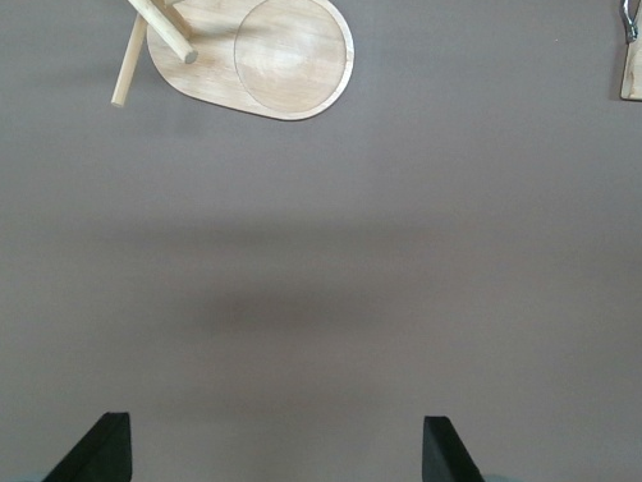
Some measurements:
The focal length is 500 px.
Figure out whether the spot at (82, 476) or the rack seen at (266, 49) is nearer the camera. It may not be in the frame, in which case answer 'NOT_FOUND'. The spot at (82, 476)
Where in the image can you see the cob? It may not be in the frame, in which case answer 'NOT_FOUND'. NOT_FOUND
